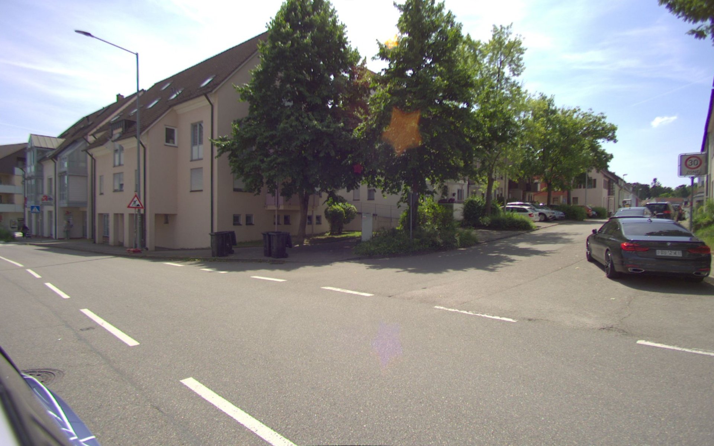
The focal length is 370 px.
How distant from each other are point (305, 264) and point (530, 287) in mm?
8130

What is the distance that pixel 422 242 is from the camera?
1691 centimetres

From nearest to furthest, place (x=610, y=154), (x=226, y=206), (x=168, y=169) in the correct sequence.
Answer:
(x=226, y=206), (x=168, y=169), (x=610, y=154)

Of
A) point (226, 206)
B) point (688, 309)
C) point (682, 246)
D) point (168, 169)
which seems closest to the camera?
point (688, 309)

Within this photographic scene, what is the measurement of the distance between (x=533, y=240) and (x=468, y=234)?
11.3 feet

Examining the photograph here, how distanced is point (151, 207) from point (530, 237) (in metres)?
22.7

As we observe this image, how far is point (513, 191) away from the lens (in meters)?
50.8

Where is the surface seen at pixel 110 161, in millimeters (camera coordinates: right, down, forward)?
(-17137, -4192, 26357)

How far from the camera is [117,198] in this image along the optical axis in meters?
25.4

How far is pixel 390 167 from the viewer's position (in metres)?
21.8

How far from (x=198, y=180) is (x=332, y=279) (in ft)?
50.9

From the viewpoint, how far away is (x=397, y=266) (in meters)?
12.6

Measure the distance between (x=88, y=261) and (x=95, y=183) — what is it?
48.9ft

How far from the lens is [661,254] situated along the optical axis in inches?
330

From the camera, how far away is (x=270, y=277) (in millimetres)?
10920

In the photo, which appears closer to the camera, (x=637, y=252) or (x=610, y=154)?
(x=637, y=252)

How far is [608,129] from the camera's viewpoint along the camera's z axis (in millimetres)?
46087

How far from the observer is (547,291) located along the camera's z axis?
8114mm

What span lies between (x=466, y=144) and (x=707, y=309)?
12.2 meters

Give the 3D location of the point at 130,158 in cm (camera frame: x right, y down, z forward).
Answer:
(-1438, -399, 2413)

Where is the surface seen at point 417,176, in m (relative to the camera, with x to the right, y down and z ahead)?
(3.27, -2.19, 18.42)

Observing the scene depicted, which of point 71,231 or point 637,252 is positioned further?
point 71,231

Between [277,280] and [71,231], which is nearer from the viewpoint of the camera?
[277,280]
